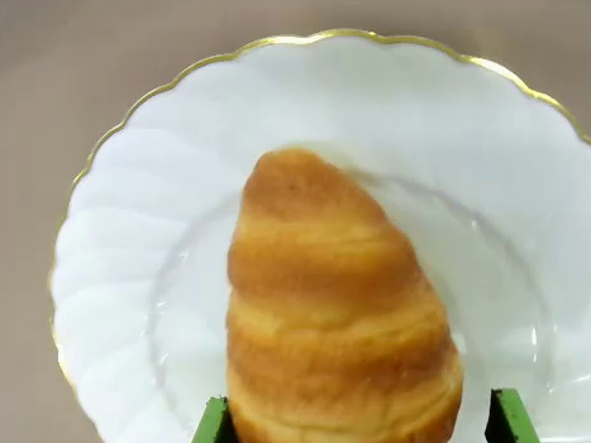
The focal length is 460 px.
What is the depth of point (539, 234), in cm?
12.1
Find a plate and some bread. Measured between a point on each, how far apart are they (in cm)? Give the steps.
Plate: at (127, 157), depth ≈ 12.3 cm
Bread: at (338, 334), depth ≈ 10.7 cm
Difference across the image ≈ 8.0 cm
Depth difference = 12.3 - 10.7 = 1.6 cm
Straight-line distance = sqrt(difference across the image^2 + depth difference^2) = sqrt(8.0^2 + 1.6^2) = 8.2 cm
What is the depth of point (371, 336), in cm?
10.9
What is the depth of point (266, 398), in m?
0.113
